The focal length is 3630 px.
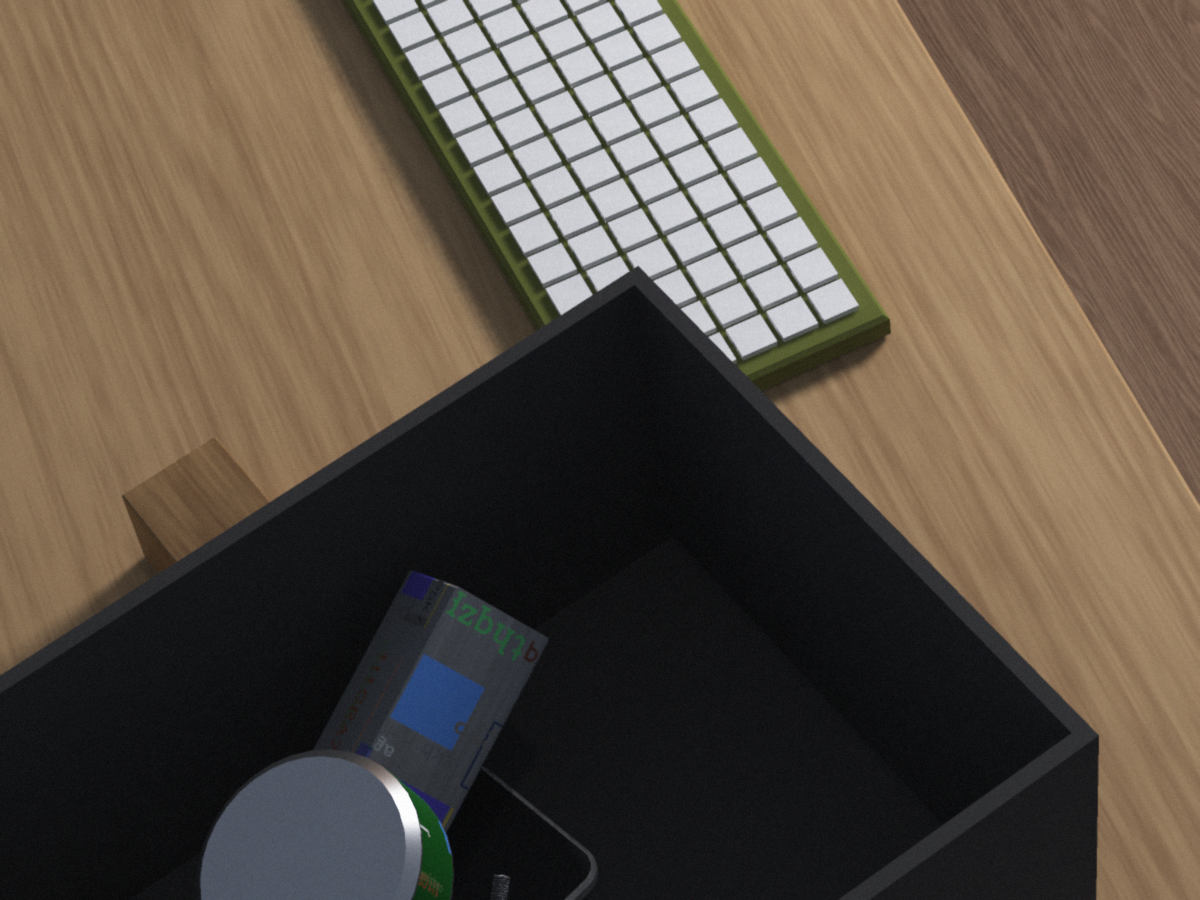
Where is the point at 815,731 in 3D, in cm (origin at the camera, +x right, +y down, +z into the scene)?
(8.4, 11.0, 141.3)

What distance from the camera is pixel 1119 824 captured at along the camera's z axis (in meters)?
1.38

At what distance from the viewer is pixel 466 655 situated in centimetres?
131.5

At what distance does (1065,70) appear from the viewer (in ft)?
8.83

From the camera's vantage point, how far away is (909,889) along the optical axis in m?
1.20

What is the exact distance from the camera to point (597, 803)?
1.41 m

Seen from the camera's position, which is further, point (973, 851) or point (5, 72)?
point (5, 72)

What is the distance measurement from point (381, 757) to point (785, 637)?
19.4 centimetres

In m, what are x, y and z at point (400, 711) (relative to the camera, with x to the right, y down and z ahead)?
(-0.072, 0.094, 1.306)

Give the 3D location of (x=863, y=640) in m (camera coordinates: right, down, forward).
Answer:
(0.097, 0.070, 1.341)

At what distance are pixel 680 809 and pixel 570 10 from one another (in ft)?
1.34

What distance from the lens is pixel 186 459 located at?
146.7 cm

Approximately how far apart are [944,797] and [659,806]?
0.11 meters

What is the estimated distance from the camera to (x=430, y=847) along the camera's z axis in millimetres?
1227

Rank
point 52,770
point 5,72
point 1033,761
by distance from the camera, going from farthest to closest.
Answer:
point 5,72
point 52,770
point 1033,761

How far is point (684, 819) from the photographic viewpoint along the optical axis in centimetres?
139.7

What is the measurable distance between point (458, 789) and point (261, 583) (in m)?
0.10

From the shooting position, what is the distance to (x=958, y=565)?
145.4 cm

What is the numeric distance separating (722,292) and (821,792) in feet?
0.78

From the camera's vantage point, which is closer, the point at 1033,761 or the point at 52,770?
the point at 1033,761

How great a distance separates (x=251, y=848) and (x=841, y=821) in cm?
25.9

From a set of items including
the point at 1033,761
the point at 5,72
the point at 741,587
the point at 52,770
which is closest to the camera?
the point at 1033,761

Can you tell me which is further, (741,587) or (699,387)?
(741,587)
